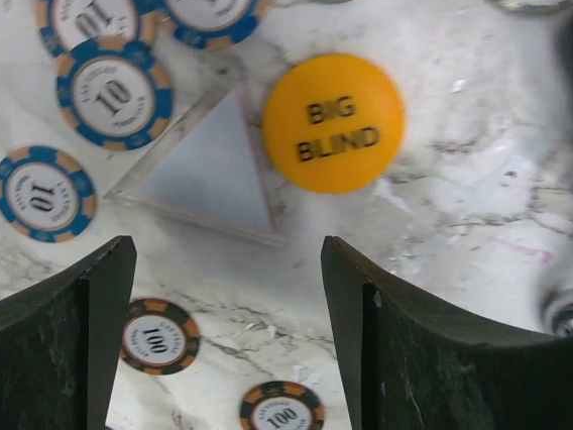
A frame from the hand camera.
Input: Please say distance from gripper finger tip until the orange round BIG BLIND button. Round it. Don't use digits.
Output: Six centimetres
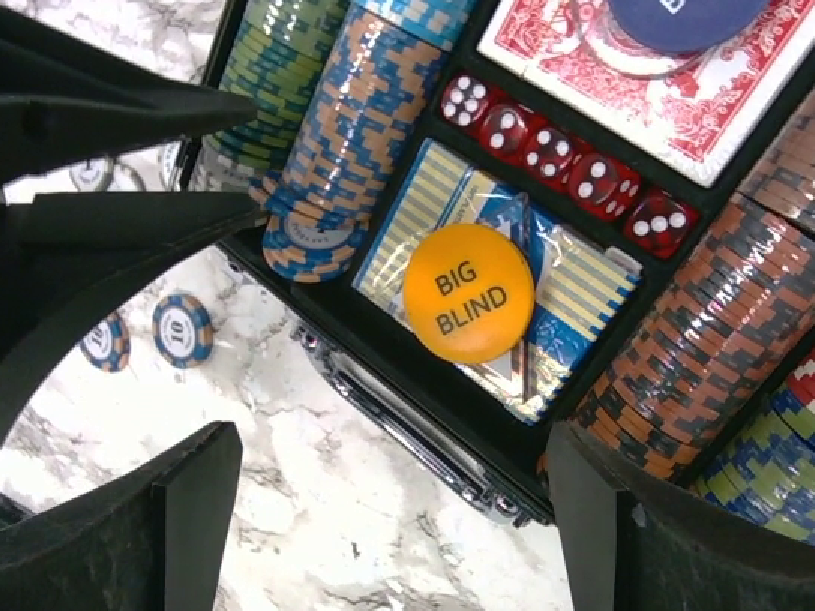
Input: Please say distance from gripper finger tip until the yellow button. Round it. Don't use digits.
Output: Nine centimetres
